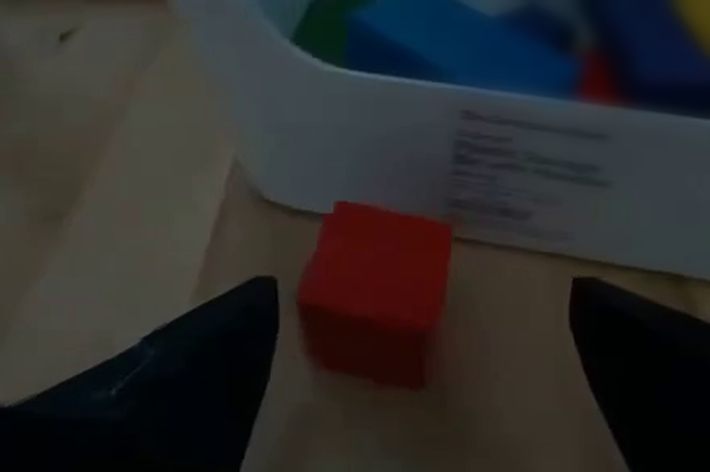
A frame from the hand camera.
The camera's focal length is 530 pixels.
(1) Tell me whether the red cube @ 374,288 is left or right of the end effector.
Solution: left
